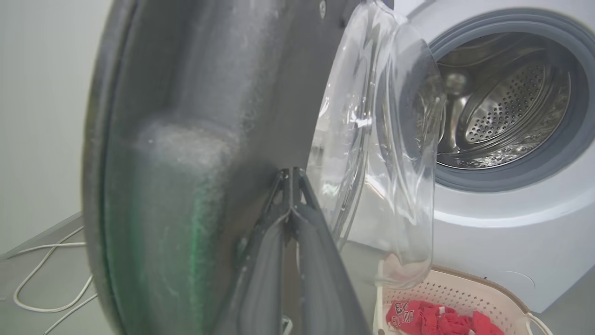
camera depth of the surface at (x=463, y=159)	509 millimetres
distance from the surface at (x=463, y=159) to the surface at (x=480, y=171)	44 millimetres
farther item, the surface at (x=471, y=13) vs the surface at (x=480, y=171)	the surface at (x=480, y=171)
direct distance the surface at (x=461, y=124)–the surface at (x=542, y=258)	353 millimetres
